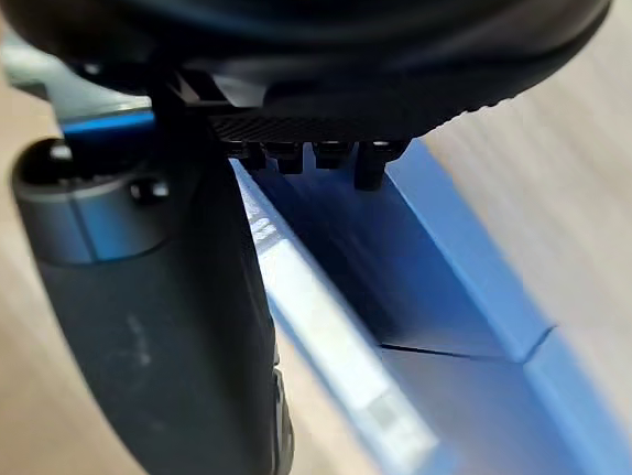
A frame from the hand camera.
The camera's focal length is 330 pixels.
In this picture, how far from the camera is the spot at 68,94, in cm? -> 4.9
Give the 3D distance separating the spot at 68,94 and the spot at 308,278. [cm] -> 19.2
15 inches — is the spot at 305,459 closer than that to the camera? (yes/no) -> yes
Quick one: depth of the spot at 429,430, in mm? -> 242
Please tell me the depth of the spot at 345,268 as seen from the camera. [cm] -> 20.9
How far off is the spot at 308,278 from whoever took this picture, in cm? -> 23.2
